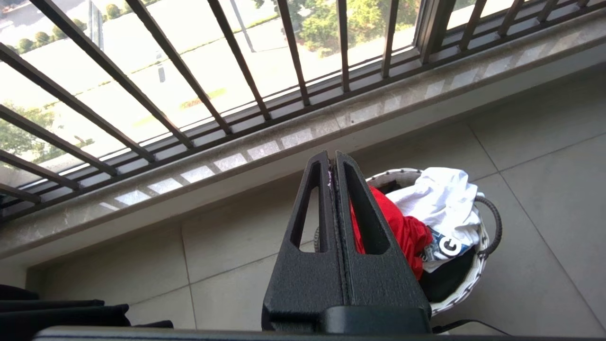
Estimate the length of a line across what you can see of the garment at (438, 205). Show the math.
True size ≈ 22.1 cm
Endpoints: (421, 172), (463, 253)
Apparent size = √((463 - 421)² + (253 - 172)²) = 91 px
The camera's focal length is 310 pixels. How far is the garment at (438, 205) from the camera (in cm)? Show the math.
Depth = focal length · true size / apparent size = 310 · 22.1 / 91 = 75.3 cm
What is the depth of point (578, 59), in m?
1.08
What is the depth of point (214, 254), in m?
1.21
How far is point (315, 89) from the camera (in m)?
0.97
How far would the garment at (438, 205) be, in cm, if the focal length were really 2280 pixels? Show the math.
Depth = focal length · true size / apparent size = 2280 · 22.1 / 91 = 553.7 cm
